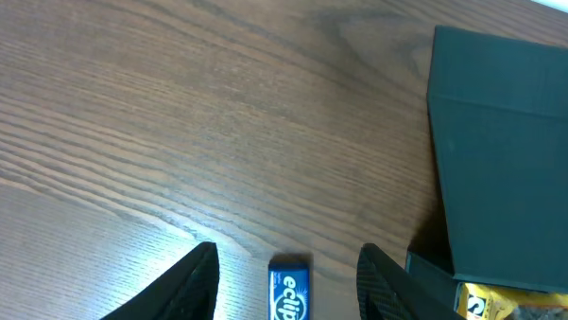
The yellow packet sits 25 centimeters from the camera.
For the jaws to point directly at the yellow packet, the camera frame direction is down.
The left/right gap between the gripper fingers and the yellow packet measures 17 centimeters to the right.
